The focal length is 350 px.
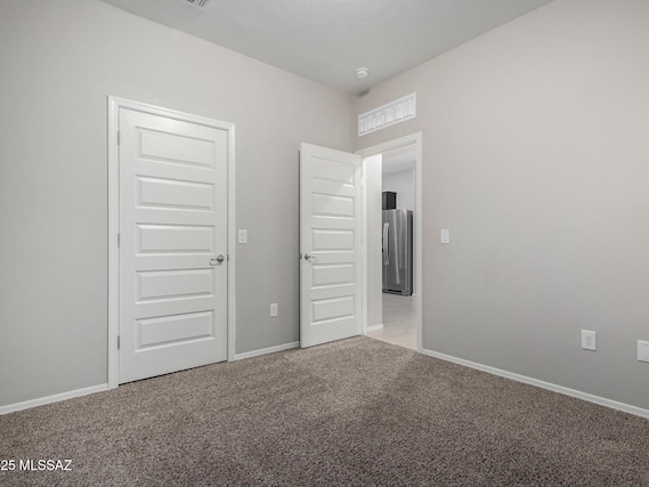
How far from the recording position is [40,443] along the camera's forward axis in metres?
1.88

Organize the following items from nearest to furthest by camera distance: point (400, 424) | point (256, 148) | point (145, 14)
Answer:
point (400, 424)
point (145, 14)
point (256, 148)

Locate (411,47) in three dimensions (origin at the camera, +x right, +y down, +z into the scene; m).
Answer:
(0.75, -1.70, 3.01)

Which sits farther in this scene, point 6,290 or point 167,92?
point 167,92

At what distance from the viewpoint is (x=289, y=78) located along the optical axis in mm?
3506

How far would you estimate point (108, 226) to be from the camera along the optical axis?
255 centimetres

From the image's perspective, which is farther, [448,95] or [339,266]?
[339,266]

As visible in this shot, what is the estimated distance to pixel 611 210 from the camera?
7.08 feet

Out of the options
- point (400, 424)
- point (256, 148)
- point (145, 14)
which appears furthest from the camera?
point (256, 148)

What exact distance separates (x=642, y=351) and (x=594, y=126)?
4.74ft

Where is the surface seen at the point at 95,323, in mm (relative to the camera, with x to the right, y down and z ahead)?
(-1589, 556, 2515)

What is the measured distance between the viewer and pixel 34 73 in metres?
2.31

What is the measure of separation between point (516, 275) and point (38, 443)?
10.3 ft

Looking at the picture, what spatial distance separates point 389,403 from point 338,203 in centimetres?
209

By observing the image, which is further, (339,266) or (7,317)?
(339,266)

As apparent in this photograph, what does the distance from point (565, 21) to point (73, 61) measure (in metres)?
3.35

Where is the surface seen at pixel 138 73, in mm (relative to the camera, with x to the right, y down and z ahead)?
(-1381, -1267, 2682)

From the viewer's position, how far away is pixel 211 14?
2633 mm

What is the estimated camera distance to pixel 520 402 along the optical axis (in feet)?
7.40

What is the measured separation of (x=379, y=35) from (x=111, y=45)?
2002 mm

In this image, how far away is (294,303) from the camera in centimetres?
355

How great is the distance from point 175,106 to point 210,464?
2524mm

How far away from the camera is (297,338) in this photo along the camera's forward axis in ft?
11.7
